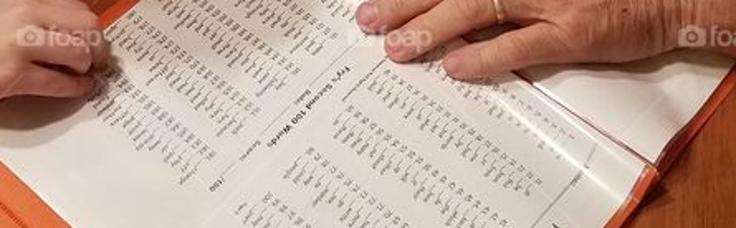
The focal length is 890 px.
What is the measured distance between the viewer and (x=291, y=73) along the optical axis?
72cm

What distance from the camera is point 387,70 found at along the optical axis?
2.40 feet

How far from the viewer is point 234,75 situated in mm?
718

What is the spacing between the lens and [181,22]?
75 centimetres

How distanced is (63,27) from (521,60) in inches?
14.1

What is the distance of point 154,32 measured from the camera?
74 centimetres

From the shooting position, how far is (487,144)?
69 cm

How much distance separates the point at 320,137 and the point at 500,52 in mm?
160

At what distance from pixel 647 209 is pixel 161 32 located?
16.2 inches

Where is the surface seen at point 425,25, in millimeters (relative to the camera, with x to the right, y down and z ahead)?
(47, -72, 730)

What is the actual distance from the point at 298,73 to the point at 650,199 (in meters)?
0.29

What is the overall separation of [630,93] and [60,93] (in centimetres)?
45

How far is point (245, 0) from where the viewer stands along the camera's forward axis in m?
0.76

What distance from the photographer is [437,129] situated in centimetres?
69

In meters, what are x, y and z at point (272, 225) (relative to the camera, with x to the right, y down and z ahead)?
(-0.07, 0.08, 0.64)

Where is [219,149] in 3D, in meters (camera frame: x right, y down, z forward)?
(-0.11, 0.03, 0.68)

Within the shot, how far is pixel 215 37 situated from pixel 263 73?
0.06 metres

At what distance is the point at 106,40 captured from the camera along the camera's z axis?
0.73m
